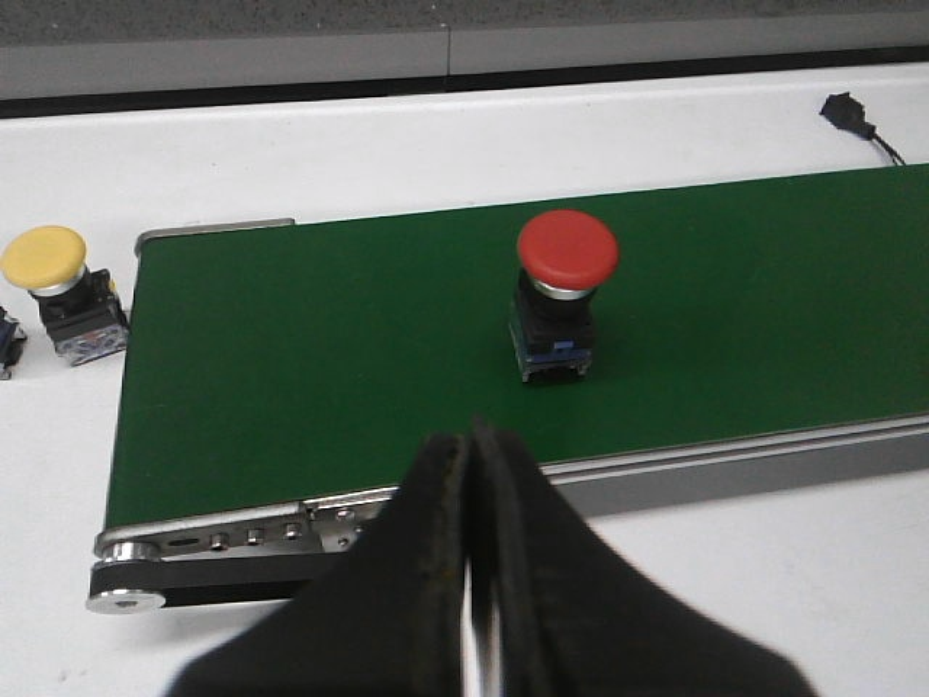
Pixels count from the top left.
[request] Suppose the red button @ (569, 250) is pushed on its left side, camera view. Does it slide toward the yellow button @ (44, 257)?
A: yes B: no
[reply] B: no
[request] On a slide of this picture viewed from its printed side, which way from the red button @ (569, 250) is the yellow button @ (44, 257), right or left?
A: right B: left
[reply] B: left
